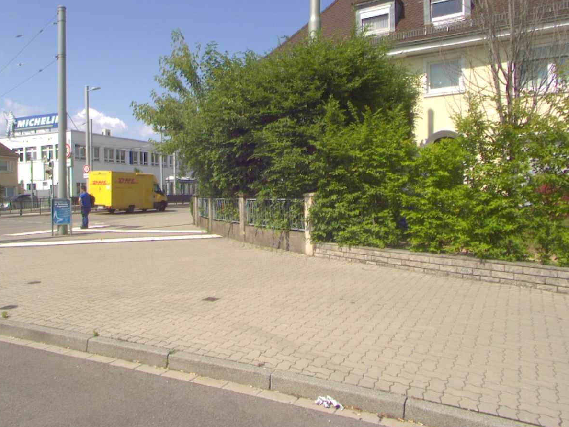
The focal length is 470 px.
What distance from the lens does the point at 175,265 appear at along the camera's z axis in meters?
8.75

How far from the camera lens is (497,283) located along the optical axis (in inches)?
269

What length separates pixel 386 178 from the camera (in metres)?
8.34

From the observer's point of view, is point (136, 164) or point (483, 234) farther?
point (136, 164)

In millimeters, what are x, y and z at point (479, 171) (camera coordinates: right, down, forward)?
(2765, -585, 7155)

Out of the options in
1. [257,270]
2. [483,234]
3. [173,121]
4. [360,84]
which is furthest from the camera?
[173,121]

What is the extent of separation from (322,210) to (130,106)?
8846 mm

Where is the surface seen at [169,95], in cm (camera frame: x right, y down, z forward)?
(-389, -383, 1539)

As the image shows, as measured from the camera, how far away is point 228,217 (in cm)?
1393

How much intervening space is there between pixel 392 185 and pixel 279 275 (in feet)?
7.73

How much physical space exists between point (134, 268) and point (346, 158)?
14.5 feet

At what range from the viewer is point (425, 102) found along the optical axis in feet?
57.6

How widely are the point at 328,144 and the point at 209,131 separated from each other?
427 centimetres

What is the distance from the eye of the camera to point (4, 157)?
50.9 m

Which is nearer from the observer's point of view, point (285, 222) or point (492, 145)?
point (492, 145)

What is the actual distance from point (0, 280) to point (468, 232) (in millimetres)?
7489

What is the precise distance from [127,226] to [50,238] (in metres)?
5.60

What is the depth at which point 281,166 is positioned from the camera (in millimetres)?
10170

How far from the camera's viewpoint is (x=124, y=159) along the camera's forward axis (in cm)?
7292

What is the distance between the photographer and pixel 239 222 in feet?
42.7

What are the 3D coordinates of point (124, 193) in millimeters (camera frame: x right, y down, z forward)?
(-11066, -1291, 31412)

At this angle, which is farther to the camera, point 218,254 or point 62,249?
point 62,249

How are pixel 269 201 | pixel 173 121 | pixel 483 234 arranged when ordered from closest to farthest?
pixel 483 234
pixel 269 201
pixel 173 121
